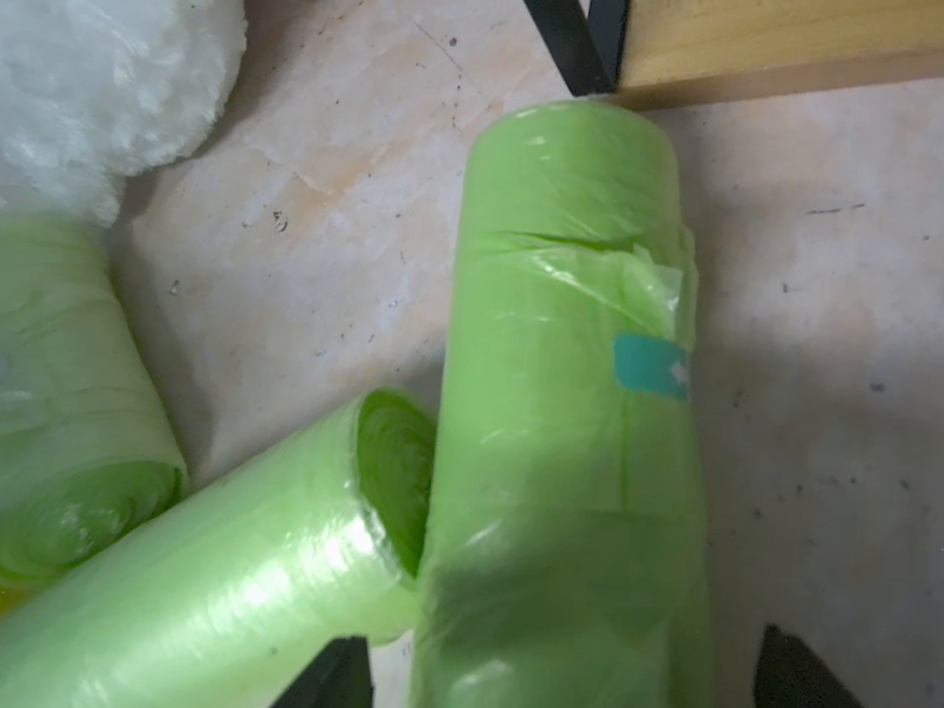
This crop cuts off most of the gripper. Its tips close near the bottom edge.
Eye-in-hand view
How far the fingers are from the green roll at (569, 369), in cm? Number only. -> 4.6
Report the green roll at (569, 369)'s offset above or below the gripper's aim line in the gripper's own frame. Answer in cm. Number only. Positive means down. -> -3.7
